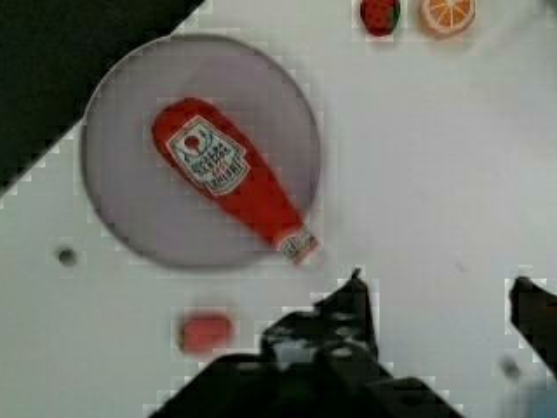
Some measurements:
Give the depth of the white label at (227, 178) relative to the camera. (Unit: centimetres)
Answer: 52.0 centimetres
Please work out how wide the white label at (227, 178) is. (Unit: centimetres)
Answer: 5.2 centimetres
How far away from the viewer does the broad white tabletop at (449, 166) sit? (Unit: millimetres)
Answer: 582 millimetres
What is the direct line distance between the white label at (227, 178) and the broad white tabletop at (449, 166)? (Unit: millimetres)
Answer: 237 millimetres
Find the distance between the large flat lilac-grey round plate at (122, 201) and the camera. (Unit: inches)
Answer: 21.7 inches
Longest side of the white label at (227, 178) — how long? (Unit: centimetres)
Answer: 7.3 centimetres
